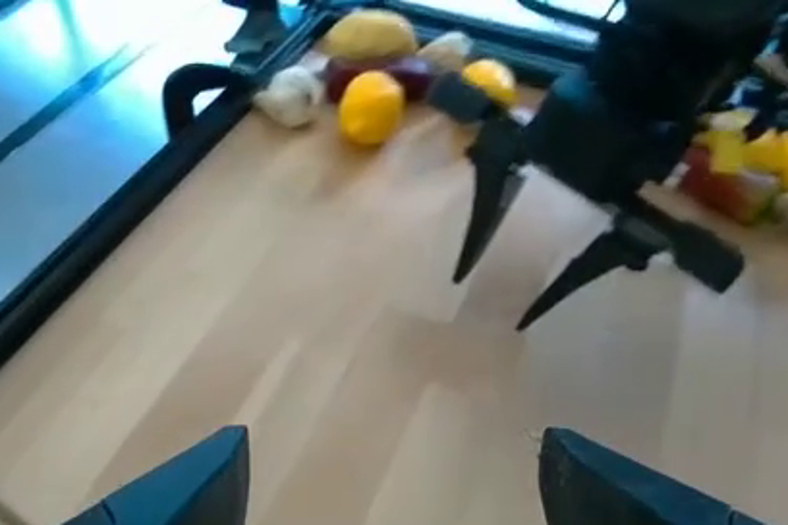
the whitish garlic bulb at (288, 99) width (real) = 45 millimetres
